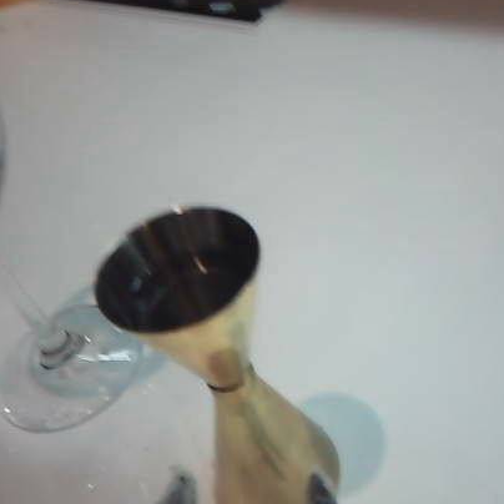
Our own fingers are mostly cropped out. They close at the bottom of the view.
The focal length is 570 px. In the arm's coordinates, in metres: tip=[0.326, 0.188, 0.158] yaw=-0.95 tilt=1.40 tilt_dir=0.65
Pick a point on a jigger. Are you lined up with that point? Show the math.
Jigger: at (230, 378)
Going straight down, the gripper lands: below the image
Gap right in the image ≈ -0.021 m
Gap up in the image ≈ 0.055 m
Image right, in the arm's axes = (cos(yaw), sin(yaw)) = (cos(-0.95), sin(-0.95)) = (0.582, -0.813)
Image up, in the arm's axes = (-sin(yaw), cos(yaw)) = (0.813, 0.582)
Move = gap right × image right + gap up × image up = -0.021 × (0.582, -0.813) + 0.055 × (0.813, 0.582) = (0.032, 0.049) m
Goal = tip + move = (0.326, 0.188) + (0.032, 0.049) = (0.358, 0.237) m
Length of the move = √(0.032² + 0.049²) = 0.059 m
Lined up (within 0.02 m)? 0.059 ≥ 0.02, so no
